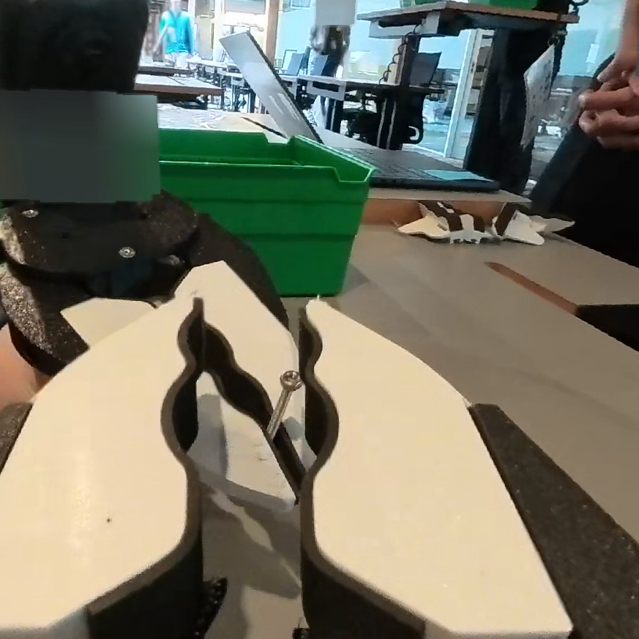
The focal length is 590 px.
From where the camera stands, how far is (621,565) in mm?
72

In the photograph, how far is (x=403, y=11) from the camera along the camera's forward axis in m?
3.35

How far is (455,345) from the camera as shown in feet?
1.41

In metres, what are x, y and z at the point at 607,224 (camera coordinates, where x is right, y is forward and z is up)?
(0.354, 0.808, 0.115)

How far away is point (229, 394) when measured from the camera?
0.18 m

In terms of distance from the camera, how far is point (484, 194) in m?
0.83

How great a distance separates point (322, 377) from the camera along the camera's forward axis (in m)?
0.10

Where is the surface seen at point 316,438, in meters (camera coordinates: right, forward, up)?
(-0.001, 0.104, -0.021)

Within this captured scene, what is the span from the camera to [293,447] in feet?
0.54

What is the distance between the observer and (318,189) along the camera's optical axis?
43.7cm

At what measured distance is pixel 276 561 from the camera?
21.8cm
